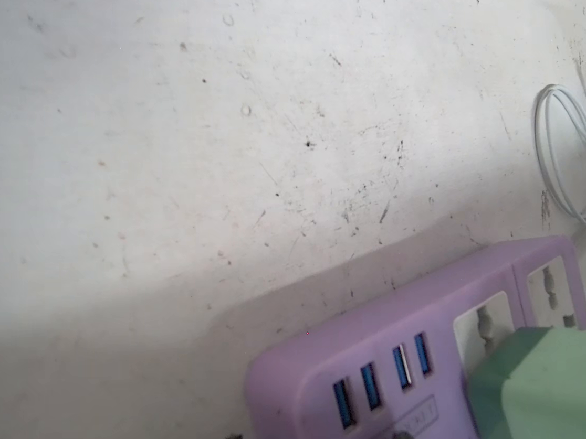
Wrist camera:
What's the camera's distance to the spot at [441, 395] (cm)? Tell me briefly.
The depth is 10.1 centimeters.
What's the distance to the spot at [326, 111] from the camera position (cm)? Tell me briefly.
The spot at [326, 111] sits about 13.9 centimeters away.
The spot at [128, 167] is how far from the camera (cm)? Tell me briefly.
9.9 centimeters, roughly.
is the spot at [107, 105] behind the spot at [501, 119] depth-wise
No.
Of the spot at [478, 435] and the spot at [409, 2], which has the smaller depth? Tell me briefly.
The closer one is the spot at [478, 435].
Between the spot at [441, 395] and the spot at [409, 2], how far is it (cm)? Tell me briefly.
About 16.9 centimeters apart.
